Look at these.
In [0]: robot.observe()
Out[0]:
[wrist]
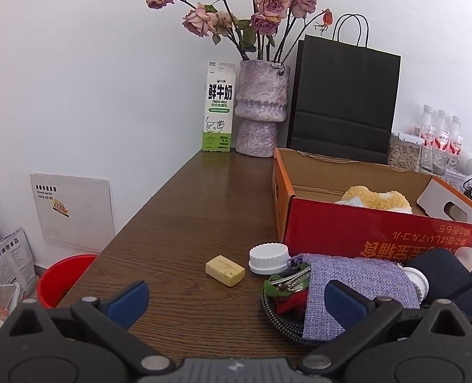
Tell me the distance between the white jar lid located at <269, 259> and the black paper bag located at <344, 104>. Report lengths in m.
~0.520 m
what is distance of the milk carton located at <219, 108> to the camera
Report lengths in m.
~0.675 m
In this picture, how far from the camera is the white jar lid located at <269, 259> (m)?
~0.248 m
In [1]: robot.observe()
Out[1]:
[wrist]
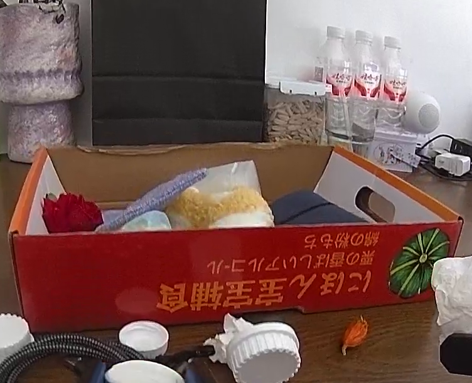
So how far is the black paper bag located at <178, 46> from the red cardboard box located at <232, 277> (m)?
~0.461 m
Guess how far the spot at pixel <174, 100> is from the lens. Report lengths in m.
~0.682 m
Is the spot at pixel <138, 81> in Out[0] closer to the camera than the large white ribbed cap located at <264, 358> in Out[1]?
no
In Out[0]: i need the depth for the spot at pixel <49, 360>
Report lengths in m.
~0.047 m
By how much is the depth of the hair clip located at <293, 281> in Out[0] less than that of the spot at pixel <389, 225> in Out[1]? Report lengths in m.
0.113 m
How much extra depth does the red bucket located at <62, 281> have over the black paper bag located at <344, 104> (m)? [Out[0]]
~0.250 m
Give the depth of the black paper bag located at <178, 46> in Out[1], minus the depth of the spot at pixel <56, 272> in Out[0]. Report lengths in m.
-0.189 m
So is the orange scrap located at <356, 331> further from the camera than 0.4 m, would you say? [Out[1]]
no
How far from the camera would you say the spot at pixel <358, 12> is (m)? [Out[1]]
~0.822 m
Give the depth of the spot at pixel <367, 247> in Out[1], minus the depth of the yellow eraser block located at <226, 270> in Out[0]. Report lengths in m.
0.077 m
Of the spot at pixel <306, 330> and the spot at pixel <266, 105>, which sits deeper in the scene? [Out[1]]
the spot at pixel <266, 105>
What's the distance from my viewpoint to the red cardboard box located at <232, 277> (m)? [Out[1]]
~0.296 m
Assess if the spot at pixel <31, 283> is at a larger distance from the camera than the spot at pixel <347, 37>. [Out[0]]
yes
